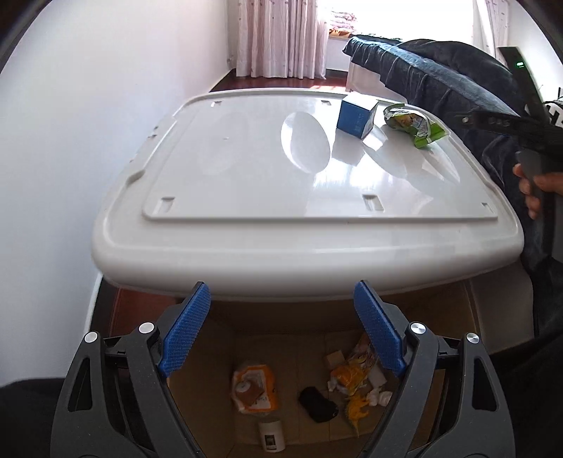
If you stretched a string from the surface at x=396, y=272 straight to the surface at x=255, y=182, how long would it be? Around 6.7 inches, point to point.
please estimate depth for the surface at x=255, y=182 Roughly 9.3 inches from the viewpoint.
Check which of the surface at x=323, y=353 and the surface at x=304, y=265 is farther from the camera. That's the surface at x=323, y=353.
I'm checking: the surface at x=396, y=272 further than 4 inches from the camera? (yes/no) Yes.
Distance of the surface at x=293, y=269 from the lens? It's roughly 6.6 inches from the lens.
